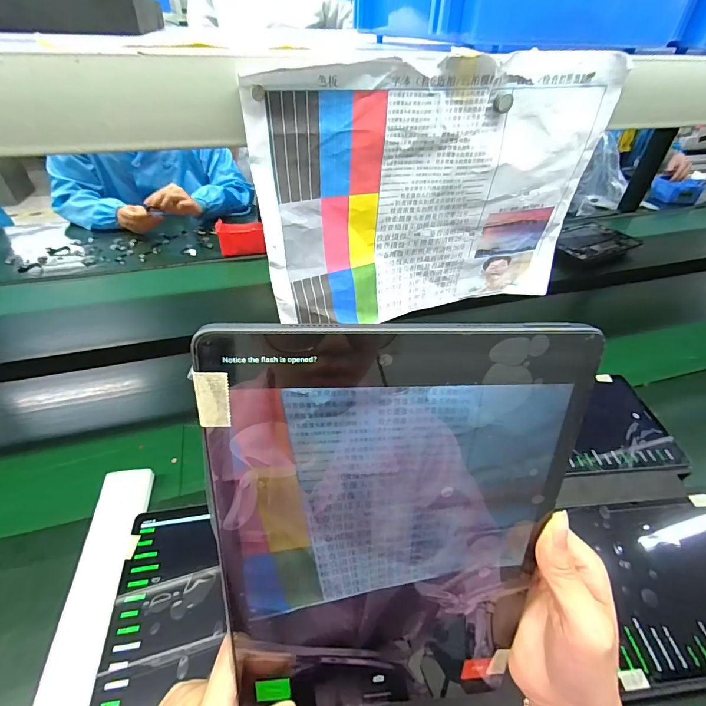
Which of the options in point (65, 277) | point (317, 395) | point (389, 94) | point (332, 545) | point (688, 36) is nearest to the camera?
point (317, 395)

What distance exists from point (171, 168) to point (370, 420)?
4.190 feet

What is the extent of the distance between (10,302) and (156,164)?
0.57 meters

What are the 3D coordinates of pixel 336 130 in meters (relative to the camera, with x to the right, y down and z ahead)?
(-0.011, -0.154, 0.261)

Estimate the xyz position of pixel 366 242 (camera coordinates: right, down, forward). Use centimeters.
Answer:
(1.2, -9.7, 33.0)

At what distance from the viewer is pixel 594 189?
1423mm

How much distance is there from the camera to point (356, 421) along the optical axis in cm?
16.1

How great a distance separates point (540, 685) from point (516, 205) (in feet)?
1.14

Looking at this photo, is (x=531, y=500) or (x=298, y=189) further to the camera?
(x=298, y=189)

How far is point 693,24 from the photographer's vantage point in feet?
1.00

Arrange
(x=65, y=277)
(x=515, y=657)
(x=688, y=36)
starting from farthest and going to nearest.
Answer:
(x=65, y=277) > (x=688, y=36) > (x=515, y=657)

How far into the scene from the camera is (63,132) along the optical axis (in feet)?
0.79

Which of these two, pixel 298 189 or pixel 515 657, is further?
pixel 298 189

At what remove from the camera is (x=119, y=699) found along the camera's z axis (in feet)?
1.04

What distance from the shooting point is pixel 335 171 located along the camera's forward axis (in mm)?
281

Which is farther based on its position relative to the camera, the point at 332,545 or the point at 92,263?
the point at 92,263

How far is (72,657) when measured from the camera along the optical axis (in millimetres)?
337

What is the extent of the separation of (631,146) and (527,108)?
2.10m

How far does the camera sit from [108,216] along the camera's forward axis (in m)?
1.05

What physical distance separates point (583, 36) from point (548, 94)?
107 millimetres

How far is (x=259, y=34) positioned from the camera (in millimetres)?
1164

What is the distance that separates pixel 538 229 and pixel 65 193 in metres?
1.28

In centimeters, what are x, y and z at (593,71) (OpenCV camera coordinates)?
(18.1, -21.2, 28.4)
